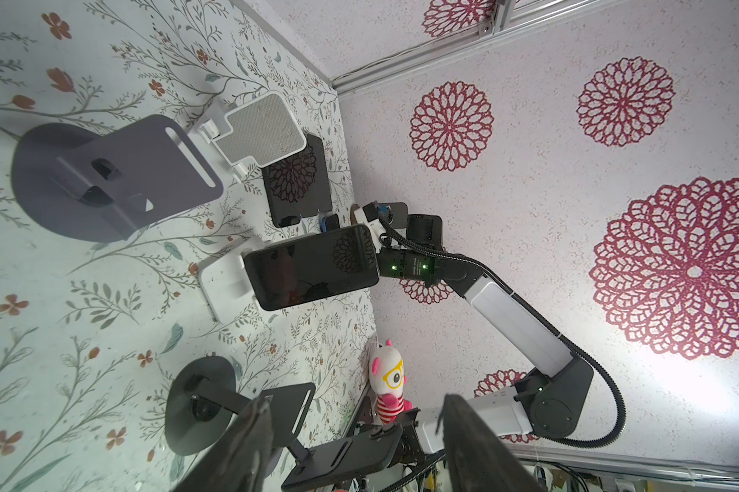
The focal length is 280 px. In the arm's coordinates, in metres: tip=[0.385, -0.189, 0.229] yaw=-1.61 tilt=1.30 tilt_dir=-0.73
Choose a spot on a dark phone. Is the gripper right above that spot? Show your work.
Dark phone: at (323, 265)
Where the gripper would land: (24, 394)
Offset right in the picture ≈ 0.167 m
Offset up in the picture ≈ 0.116 m
Picture right, in the arm's axes = (cos(yaw), sin(yaw)) = (cos(-1.61), sin(-1.61)) = (-0.039, -0.999)
Picture up, in the arm's axes = (-sin(yaw), cos(yaw)) = (0.999, -0.039)
Move = offset right × picture right + offset up × picture up = 0.167 × (-0.039, -0.999) + 0.116 × (0.999, -0.039) = (0.109, -0.171) m
Target = tip + move = (0.385, -0.189) + (0.109, -0.171) = (0.494, -0.360) m
Length of the move = √(0.109² + (-0.171)²) = 0.203 m
Lined up (within 0.02 m)? 0.203 ≥ 0.02, so no
